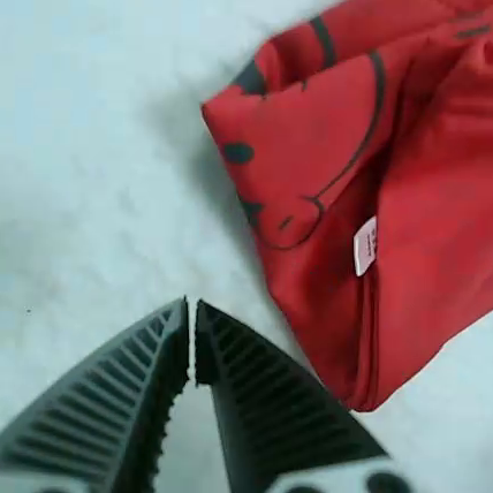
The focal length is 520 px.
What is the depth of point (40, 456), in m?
0.081
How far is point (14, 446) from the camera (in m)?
0.082
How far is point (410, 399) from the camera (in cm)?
22.9
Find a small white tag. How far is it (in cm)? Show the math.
Position in the image: (364, 245)
Edges: (365, 222), (365, 272)
Size in the image = 272 - 222 = 50 px
Real size ≈ 1.8 cm
Distance from the camera = focal length × real size / size in the image = 520 × 1.8 / 50 = 18.7 cm
